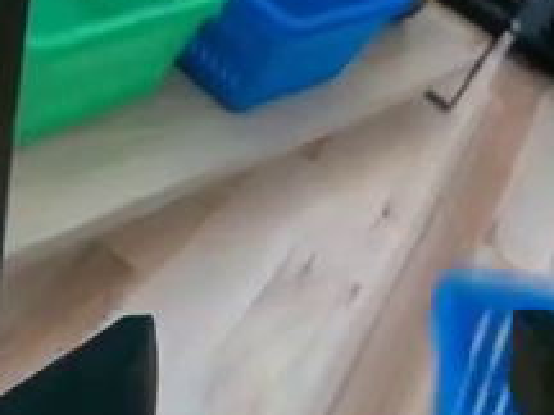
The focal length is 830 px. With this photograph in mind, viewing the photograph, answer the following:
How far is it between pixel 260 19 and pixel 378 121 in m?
0.203

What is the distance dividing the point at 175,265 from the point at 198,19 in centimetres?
11.2

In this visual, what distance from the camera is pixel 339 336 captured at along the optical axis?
0.398 meters

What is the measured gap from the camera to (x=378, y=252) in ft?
1.502

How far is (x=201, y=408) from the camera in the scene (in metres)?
0.336

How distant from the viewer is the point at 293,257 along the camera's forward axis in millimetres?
425

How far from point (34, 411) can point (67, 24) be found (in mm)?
354

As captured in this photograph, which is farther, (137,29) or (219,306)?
(219,306)

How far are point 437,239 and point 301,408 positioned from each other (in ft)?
0.559

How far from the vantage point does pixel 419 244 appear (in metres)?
0.478

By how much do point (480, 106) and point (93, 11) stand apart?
33.6cm

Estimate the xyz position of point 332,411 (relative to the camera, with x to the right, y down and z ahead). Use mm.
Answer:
(24, 89, 363)

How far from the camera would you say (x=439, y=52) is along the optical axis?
56.6cm

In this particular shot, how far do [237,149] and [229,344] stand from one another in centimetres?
9.1

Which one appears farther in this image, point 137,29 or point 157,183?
point 157,183

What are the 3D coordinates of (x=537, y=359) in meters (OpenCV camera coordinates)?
(0.030, 0.018, 0.098)

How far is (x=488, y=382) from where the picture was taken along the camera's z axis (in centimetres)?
28.0

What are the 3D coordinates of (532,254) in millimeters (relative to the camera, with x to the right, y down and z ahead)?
(158, 30, 521)

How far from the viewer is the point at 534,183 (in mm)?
588

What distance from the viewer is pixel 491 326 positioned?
275 mm
